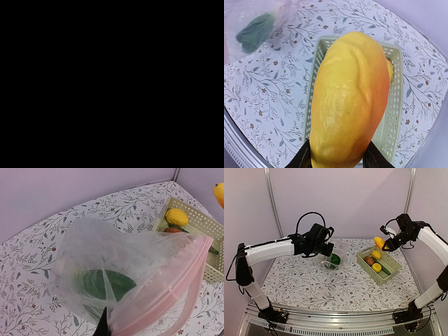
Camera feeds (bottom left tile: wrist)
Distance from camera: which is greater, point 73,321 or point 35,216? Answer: point 35,216
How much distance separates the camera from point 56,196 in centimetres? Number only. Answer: 40
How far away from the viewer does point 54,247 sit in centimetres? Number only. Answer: 38
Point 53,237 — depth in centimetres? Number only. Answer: 40
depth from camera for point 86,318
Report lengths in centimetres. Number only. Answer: 28
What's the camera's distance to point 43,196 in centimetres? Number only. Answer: 38
